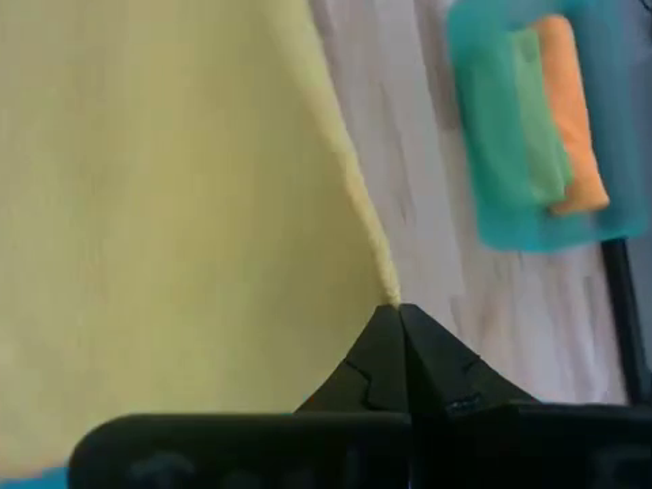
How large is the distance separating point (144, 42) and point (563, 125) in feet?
1.220

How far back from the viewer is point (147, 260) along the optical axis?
256 millimetres

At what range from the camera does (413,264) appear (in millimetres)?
371

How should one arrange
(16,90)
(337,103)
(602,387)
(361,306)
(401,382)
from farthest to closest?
(602,387), (337,103), (16,90), (361,306), (401,382)

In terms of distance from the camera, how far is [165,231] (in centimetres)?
25.7

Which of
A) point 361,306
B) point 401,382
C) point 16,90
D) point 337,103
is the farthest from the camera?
point 337,103

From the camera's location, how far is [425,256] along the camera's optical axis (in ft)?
1.239

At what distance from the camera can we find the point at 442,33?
409 mm

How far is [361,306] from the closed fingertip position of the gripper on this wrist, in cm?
4.4

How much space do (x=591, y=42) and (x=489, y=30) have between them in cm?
15.3

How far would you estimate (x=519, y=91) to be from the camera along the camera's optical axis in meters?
0.376

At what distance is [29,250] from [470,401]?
0.843 feet

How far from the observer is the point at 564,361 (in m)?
0.454

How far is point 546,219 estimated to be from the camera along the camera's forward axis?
393mm

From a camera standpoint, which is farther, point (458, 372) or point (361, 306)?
point (361, 306)

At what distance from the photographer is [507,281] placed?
1.391 ft

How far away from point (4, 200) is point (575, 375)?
0.520m

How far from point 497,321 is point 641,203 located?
0.648ft

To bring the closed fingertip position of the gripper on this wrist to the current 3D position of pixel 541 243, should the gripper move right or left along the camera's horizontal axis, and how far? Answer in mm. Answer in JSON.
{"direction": "right", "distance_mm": 167}

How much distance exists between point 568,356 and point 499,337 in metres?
0.112

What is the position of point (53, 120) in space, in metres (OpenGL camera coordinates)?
(-0.152, 0.070, -0.254)

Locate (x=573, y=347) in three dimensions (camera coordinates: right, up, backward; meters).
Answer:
(0.270, -0.112, -0.465)

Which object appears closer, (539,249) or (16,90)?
(16,90)

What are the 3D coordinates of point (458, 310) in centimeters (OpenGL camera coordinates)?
(11.9, -5.9, -39.0)

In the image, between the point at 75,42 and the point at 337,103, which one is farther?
the point at 337,103

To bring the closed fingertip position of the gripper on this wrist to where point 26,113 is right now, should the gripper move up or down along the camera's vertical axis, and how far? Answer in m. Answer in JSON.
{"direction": "up", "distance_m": 0.091}

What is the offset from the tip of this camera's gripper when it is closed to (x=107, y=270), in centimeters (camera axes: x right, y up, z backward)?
(-13.8, 0.4, -14.5)
